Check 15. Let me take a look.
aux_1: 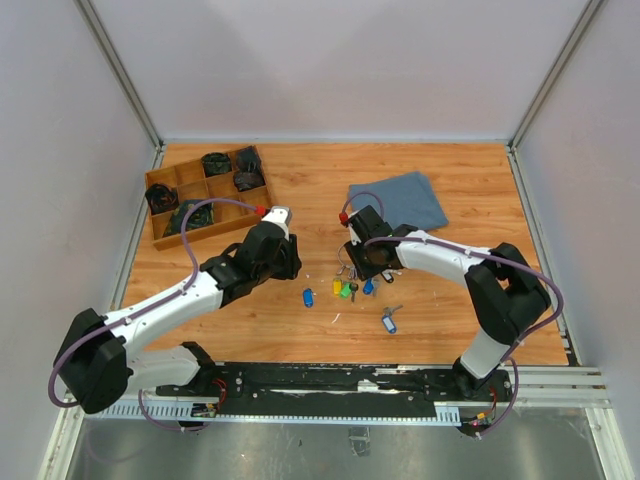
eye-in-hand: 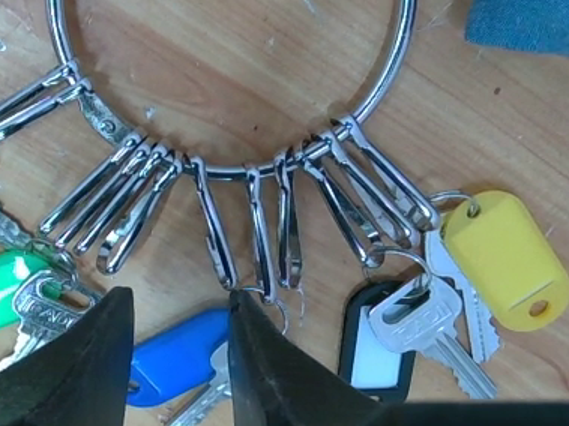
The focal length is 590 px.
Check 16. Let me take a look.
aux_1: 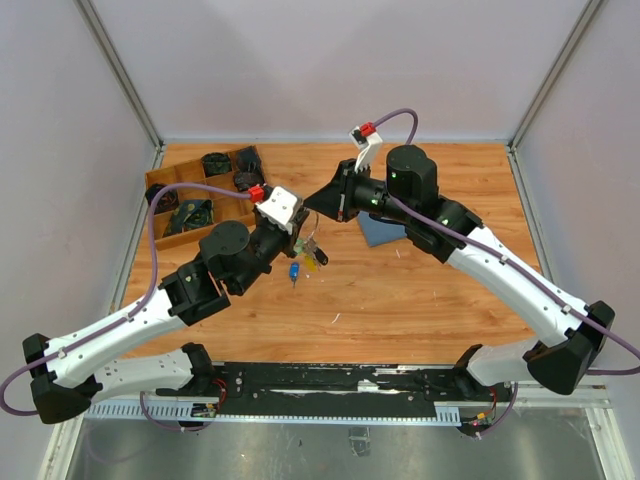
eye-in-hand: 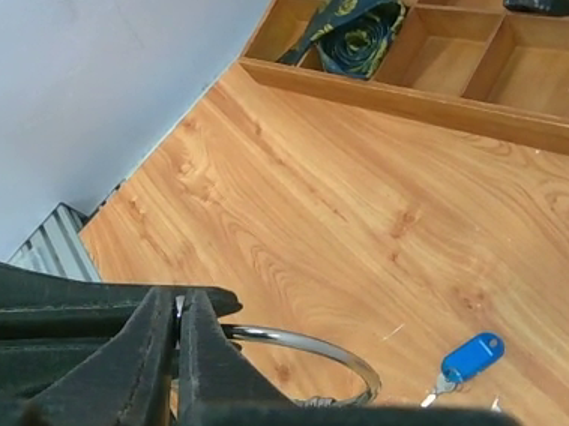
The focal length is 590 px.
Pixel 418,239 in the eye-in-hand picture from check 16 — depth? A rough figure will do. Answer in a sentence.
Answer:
From the lens, pixel 418,239 in the eye-in-hand picture from check 16 is about 0.52 m away.
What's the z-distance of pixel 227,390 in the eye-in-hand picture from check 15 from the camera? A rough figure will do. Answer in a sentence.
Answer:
The scene depth at pixel 227,390 in the eye-in-hand picture from check 15 is 0.18 m.
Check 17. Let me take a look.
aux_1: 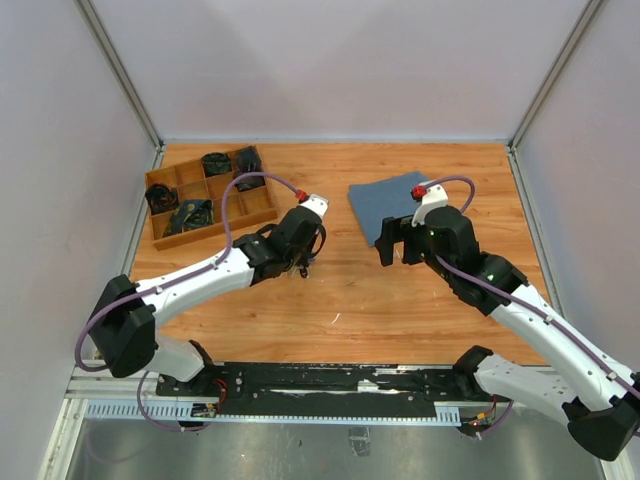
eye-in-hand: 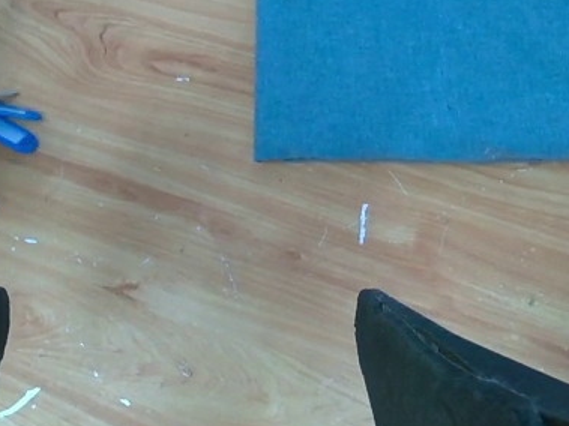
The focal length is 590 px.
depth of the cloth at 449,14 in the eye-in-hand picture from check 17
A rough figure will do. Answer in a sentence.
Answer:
The distance between the lens and the cloth at 449,14 in the eye-in-hand picture from check 17 is 0.39 m.
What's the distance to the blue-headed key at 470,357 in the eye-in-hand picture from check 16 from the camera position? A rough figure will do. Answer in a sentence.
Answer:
The depth of the blue-headed key at 470,357 in the eye-in-hand picture from check 16 is 0.45 m.
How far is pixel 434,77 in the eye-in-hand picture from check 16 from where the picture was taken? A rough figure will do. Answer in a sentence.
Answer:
Pixel 434,77 in the eye-in-hand picture from check 16 lies at roughly 0.57 m from the camera.
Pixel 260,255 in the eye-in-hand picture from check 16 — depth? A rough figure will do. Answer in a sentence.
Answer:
The z-distance from the camera to pixel 260,255 in the eye-in-hand picture from check 16 is 0.59 m.
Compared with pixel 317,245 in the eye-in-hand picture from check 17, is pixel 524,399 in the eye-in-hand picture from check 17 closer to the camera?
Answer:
Yes.
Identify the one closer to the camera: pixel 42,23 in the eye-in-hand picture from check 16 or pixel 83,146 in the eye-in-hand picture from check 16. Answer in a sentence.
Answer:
Of pixel 42,23 in the eye-in-hand picture from check 16 and pixel 83,146 in the eye-in-hand picture from check 16, the one in front from the camera's view is pixel 42,23 in the eye-in-hand picture from check 16.
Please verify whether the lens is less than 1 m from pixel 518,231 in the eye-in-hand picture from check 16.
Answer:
Yes.
